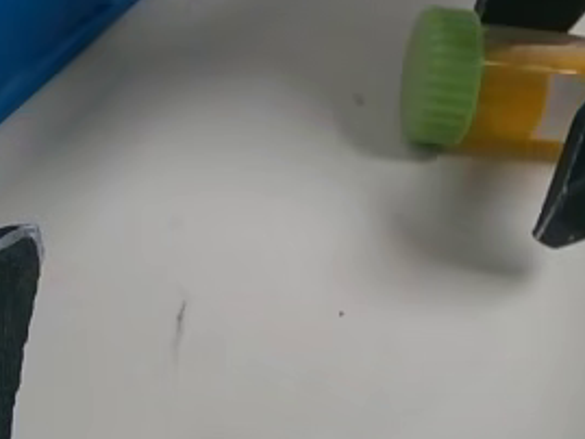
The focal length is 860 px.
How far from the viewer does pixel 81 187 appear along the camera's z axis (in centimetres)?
19.6

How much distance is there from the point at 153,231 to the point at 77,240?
1.6 centimetres

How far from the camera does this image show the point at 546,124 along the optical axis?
0.696 feet

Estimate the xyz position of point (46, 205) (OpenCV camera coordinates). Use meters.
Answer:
(-0.055, -0.003, 0.191)

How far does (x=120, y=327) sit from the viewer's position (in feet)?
0.550

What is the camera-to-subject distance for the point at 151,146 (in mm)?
209

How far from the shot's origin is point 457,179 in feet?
0.690

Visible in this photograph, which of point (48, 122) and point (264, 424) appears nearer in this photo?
point (264, 424)

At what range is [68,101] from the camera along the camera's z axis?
0.219 metres

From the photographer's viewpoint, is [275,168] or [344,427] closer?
[344,427]

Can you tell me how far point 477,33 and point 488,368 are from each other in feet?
0.271

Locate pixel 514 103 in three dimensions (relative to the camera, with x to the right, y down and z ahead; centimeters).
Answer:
(5.3, -2.8, 20.8)

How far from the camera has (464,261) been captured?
0.190 metres

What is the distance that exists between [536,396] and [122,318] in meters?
0.080

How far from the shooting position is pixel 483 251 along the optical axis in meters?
0.193

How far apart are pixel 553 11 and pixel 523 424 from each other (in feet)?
0.378

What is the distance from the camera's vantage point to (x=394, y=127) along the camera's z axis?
223 mm

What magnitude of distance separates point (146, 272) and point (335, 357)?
0.043 m

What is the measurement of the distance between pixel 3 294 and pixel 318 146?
0.133m

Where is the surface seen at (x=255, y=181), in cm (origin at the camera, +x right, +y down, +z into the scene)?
(-0.9, -0.9, 20.3)
